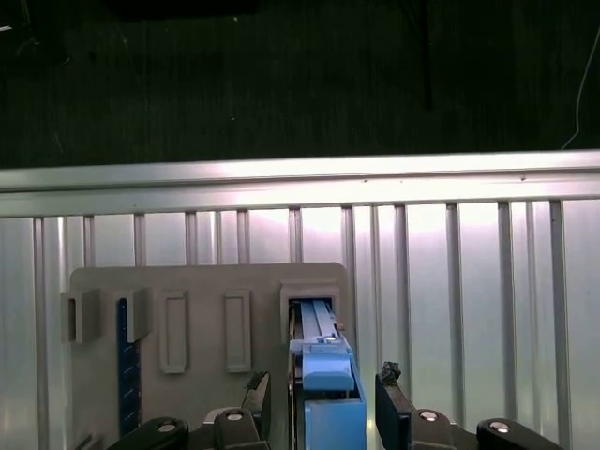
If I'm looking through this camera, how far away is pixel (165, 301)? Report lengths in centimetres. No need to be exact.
The camera is 26 cm from pixel (165, 301).
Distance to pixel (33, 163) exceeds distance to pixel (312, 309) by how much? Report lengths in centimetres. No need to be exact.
It's 89 cm farther away.
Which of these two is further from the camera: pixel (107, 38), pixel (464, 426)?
Pixel (107, 38), by depth.
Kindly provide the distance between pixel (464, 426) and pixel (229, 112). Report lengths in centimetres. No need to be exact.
Straight line: 102 cm.
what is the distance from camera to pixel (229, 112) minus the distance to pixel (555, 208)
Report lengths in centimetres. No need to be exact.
Roughly 82 cm farther from the camera.
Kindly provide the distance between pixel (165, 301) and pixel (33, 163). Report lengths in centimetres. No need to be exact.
Best guess: 114 cm.
